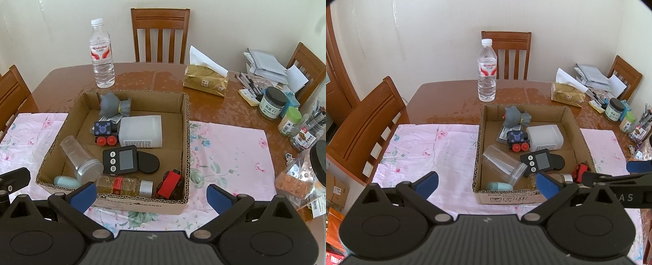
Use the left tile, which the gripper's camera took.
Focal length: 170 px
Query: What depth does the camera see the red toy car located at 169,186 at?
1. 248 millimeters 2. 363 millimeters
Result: 1
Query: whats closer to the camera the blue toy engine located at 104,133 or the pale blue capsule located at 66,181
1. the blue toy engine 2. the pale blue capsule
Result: 2
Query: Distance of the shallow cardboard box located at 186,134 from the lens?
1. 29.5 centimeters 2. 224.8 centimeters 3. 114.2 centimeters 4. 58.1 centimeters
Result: 1
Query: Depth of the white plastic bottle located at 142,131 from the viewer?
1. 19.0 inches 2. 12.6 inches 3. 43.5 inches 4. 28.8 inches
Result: 2
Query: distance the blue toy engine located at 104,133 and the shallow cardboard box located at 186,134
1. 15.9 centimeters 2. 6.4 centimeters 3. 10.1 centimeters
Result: 1
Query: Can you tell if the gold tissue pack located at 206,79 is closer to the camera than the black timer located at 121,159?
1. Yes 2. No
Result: 2
